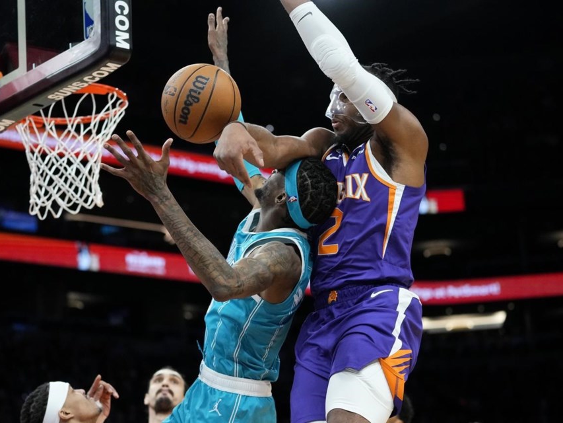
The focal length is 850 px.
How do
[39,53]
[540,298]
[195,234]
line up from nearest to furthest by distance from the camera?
[195,234], [39,53], [540,298]

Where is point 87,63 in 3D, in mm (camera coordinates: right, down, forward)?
(-1016, -773, 4429)

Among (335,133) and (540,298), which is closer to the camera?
(335,133)

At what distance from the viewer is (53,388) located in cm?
428

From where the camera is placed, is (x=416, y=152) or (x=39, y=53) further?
(x=39, y=53)

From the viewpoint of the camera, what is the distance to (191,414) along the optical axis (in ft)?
12.4

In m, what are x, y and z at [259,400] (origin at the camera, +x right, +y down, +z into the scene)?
(-0.10, 0.86, 3.83)

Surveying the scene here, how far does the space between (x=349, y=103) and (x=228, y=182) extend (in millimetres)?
13513

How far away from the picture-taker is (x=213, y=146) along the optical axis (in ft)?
57.9

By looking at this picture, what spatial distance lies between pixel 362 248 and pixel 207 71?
38.4 inches

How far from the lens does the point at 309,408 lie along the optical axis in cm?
344

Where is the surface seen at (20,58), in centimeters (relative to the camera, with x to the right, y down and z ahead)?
(-148, -87, 479)

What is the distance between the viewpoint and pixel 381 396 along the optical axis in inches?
130

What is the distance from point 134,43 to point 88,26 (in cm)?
1446

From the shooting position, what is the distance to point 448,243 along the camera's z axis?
2213 centimetres

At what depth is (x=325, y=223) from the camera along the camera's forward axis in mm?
3674

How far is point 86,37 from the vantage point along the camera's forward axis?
4.52 m

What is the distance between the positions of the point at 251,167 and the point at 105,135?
184 centimetres

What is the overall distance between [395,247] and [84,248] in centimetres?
1290

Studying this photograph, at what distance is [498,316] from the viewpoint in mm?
21721

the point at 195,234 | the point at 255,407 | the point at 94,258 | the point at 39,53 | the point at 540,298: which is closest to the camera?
the point at 195,234

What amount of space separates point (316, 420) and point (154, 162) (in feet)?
4.12

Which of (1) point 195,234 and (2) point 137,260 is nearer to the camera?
(1) point 195,234
